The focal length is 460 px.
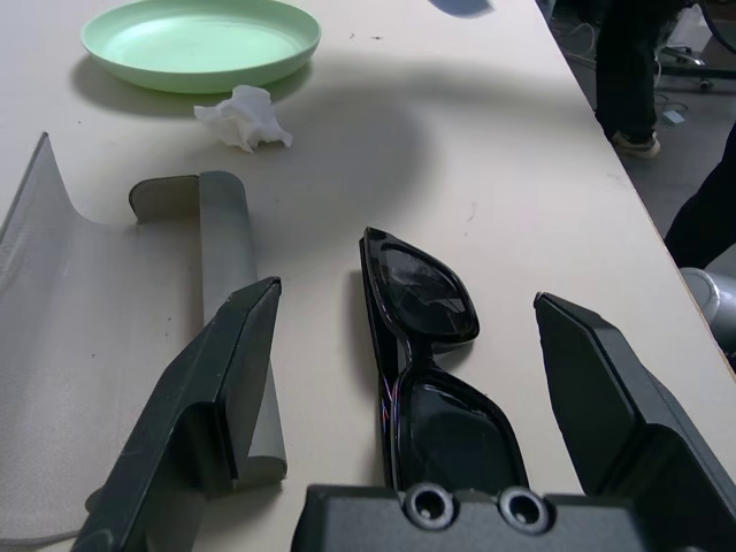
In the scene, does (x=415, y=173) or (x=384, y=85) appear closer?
(x=415, y=173)

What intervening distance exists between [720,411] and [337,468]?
159 mm

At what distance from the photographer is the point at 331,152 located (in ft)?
1.00

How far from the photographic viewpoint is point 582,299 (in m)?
0.22

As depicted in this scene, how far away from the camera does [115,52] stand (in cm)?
37.2

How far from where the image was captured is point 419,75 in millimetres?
399

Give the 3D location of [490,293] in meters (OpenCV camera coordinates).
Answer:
(0.060, 0.007, 0.222)

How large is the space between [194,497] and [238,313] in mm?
39

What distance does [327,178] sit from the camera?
28.2 centimetres

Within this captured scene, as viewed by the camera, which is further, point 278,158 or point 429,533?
point 278,158

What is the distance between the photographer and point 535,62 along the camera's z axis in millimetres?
434

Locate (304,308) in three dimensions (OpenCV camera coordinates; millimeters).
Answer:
(-30, 14, 209)

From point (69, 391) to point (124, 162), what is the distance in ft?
0.54

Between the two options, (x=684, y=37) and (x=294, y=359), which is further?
(x=684, y=37)

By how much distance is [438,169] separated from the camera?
0.974 feet

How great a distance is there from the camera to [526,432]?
17.3 cm

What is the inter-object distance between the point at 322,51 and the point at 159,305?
0.32 metres

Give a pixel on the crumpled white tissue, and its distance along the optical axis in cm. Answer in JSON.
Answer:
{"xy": [244, 119], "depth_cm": 28.2}
